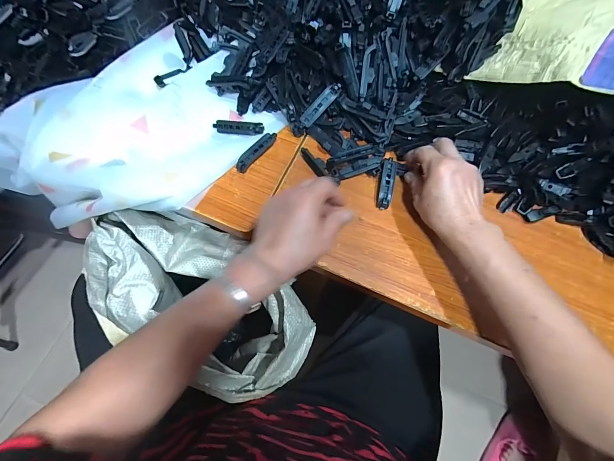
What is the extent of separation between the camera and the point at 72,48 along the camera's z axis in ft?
1.438

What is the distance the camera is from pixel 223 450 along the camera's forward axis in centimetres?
25.4

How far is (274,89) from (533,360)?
0.449 metres

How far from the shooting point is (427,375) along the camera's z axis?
1.481 feet

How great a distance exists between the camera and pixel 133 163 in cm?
42.3

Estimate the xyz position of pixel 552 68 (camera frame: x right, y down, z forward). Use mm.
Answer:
(309, -203, 383)

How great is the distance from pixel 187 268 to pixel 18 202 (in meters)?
0.641

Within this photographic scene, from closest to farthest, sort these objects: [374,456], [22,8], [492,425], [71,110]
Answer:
1. [374,456]
2. [71,110]
3. [22,8]
4. [492,425]

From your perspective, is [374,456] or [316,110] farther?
[316,110]

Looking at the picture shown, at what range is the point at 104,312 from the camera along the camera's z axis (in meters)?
0.418

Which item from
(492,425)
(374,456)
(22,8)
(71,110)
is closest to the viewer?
(374,456)

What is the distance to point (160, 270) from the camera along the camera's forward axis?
0.489 meters

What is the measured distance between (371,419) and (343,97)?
1.457 ft

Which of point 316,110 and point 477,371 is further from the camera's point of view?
point 477,371

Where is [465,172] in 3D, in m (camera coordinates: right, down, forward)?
(0.178, -0.066, 0.342)

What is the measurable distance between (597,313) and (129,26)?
766 mm

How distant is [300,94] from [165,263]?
1.143 feet

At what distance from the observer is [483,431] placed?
864 mm

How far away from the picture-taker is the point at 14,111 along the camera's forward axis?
435 mm

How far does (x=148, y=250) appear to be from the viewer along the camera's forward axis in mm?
497

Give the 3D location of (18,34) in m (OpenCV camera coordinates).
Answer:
(-0.416, -0.282, 0.438)

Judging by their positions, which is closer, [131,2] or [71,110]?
[71,110]

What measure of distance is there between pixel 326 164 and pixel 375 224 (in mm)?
111
